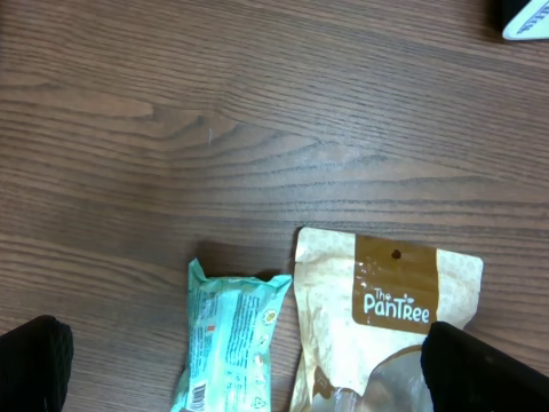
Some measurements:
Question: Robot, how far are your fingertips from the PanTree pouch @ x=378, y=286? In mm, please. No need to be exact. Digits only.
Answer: 207

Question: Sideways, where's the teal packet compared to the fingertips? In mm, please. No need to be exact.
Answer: left: 7

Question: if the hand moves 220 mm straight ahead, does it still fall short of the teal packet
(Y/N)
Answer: N.

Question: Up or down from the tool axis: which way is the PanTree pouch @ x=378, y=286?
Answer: down

